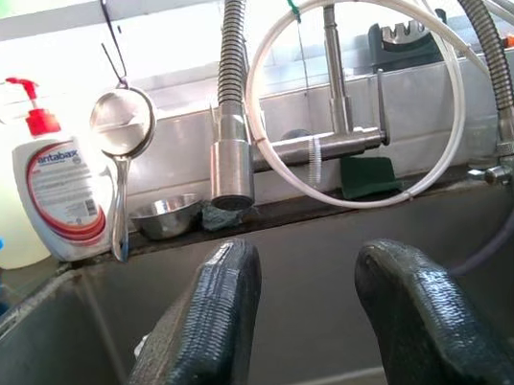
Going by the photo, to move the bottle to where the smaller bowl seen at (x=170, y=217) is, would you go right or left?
right
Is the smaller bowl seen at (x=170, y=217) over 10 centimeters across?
no
